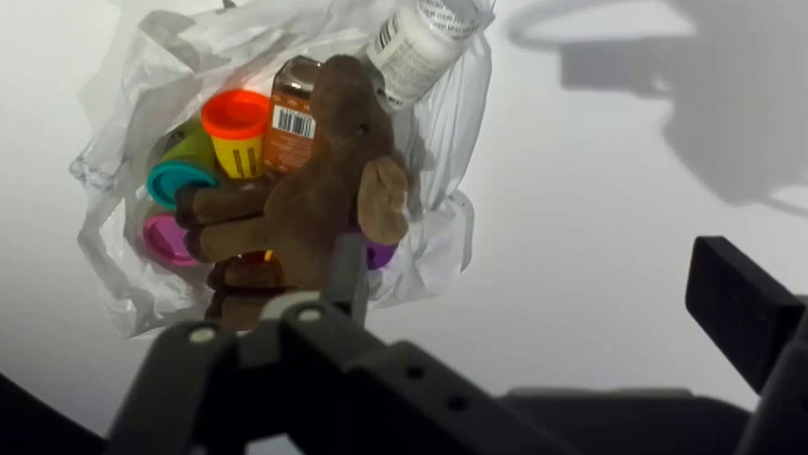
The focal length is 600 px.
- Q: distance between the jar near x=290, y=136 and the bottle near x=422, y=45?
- 11.6 centimetres
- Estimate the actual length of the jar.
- 8.3 centimetres
